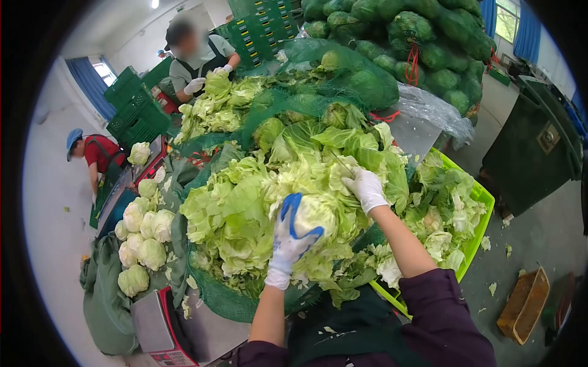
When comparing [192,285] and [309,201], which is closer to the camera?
[309,201]

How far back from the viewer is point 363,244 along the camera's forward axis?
0.650 metres

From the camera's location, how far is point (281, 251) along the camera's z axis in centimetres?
38.2

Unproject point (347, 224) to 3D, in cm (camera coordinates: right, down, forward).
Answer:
(8.4, 7.1, 42.3)

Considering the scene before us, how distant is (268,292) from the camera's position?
0.346 meters

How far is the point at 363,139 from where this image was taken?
0.559 meters

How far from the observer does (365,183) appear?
43.9 cm

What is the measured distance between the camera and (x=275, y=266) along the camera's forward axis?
37.6 cm

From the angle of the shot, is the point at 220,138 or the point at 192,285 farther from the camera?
the point at 220,138

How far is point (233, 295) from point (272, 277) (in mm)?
177

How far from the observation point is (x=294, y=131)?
0.596 m

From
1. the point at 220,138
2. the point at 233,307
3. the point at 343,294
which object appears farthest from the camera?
the point at 220,138

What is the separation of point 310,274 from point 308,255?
0.056 meters

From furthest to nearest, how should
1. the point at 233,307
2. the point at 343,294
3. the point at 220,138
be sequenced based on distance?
1. the point at 220,138
2. the point at 343,294
3. the point at 233,307

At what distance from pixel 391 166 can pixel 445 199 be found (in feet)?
0.659

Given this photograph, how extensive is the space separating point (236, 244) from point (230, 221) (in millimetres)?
82

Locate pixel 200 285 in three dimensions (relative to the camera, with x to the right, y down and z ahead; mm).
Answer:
(-308, 260, 414)

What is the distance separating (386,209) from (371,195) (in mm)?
49

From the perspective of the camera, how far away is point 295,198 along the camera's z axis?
0.405m

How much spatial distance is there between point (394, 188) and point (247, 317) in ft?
1.814

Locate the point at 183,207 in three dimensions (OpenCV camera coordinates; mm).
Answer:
(-417, 48, 513)

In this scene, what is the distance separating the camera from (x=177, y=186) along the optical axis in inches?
24.34
